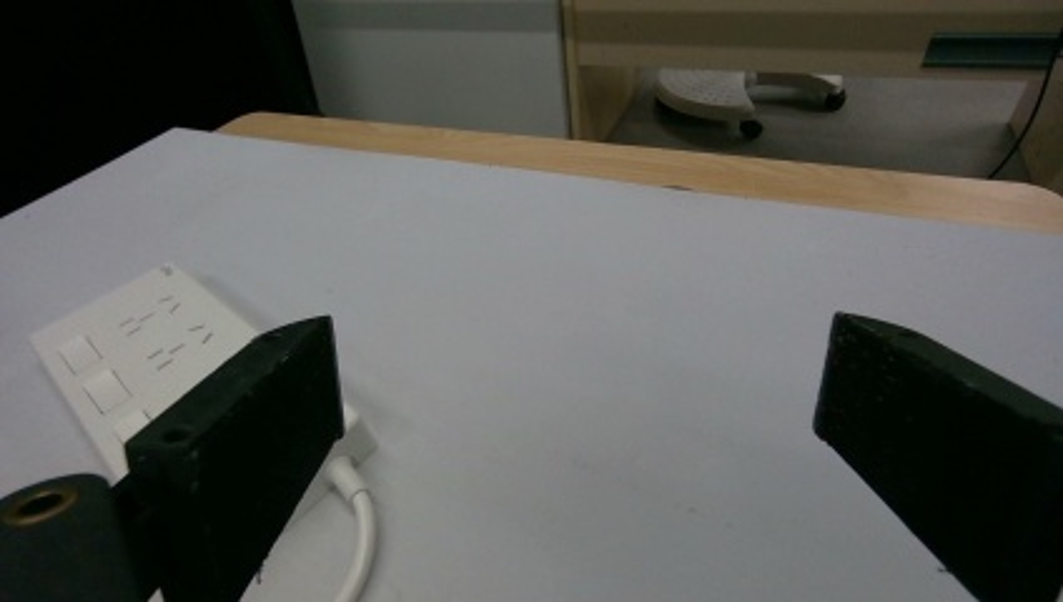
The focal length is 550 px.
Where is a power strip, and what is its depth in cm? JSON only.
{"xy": [139, 344], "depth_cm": 29.1}
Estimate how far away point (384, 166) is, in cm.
47.1
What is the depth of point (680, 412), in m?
0.249
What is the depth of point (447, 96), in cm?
146.2
